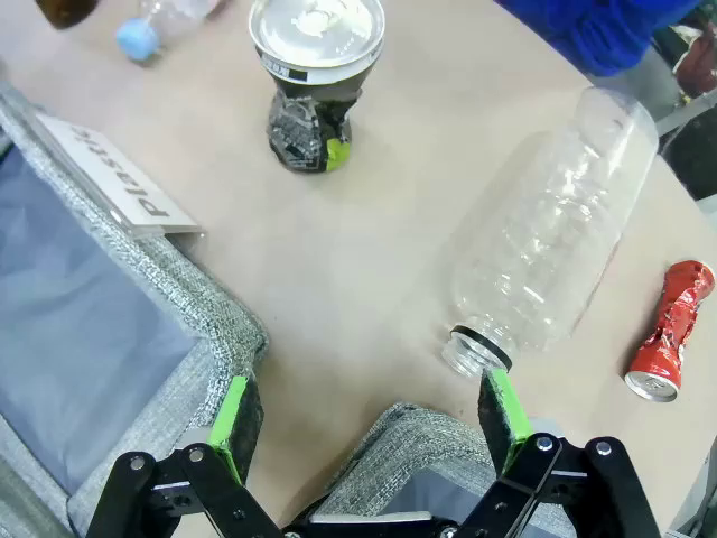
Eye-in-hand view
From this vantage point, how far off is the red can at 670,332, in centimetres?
25.9 centimetres
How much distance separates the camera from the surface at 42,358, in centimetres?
21.5 centimetres
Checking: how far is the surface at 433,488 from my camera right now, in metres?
0.238 metres
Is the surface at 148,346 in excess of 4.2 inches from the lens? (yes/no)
Yes
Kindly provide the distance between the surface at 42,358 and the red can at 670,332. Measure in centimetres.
47.0 centimetres
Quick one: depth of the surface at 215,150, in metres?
0.257 metres
